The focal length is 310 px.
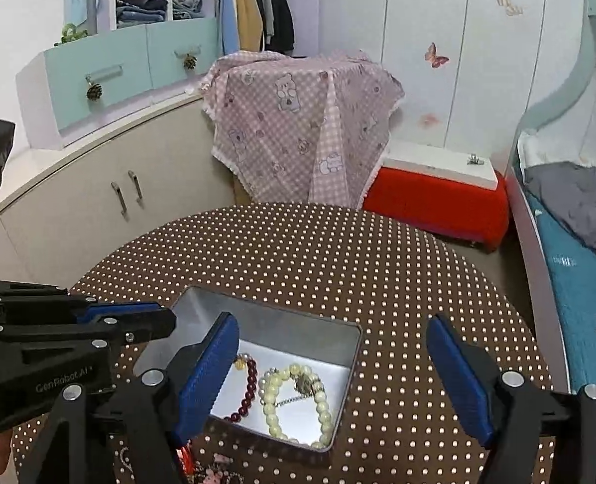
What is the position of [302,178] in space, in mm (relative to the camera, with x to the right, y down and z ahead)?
(15, -220, 1048)

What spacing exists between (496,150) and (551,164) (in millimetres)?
364

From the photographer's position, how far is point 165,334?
16.9 cm

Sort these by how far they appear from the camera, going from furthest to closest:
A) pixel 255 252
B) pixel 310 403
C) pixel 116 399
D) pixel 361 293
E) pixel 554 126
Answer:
pixel 554 126 > pixel 255 252 > pixel 361 293 > pixel 310 403 > pixel 116 399

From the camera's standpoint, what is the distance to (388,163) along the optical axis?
4.461ft

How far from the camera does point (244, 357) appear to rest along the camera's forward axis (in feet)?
0.831

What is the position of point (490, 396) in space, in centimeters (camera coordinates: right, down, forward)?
(4.9, 4.1, 6.1)

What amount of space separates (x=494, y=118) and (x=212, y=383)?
1.679 metres

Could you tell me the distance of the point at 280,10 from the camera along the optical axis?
3.821ft

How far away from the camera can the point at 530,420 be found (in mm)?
47

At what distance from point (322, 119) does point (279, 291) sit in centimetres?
73.5

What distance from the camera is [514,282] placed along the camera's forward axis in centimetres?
116.3

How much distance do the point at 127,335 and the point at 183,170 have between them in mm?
979

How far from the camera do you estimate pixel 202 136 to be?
3.417ft

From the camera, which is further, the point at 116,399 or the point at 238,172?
the point at 238,172

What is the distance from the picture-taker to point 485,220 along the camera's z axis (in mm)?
1242

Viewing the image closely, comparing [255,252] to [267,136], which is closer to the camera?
[255,252]
